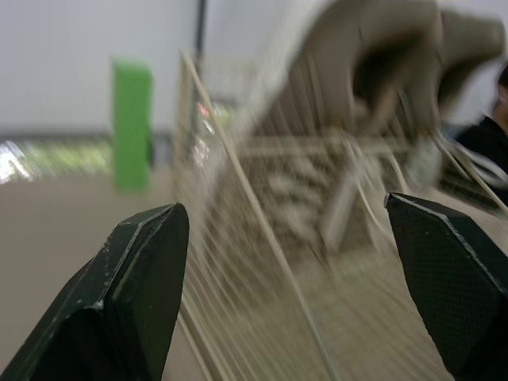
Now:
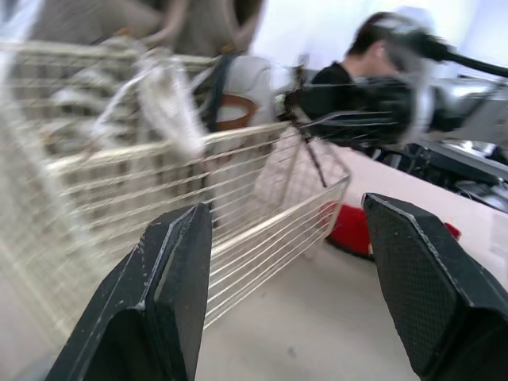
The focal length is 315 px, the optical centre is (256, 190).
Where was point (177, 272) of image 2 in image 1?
on the gripper
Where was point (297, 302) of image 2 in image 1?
out of view
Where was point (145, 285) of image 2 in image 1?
on the gripper
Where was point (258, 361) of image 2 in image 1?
out of view
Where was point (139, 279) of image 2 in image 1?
on the gripper
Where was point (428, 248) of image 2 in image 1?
on the gripper
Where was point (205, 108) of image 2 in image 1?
hidden
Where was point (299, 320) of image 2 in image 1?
out of view
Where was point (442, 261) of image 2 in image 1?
on the gripper
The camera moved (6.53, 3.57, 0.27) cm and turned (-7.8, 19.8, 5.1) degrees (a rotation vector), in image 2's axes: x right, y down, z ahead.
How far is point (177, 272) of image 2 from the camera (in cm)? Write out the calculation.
Match in image 1: it moves with the camera, so can't triangulate
Estimated depth ≈ 6.3 cm
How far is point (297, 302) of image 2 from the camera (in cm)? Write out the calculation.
Match in image 1: out of view, so can't triangulate
Estimated depth ≈ 28.2 cm
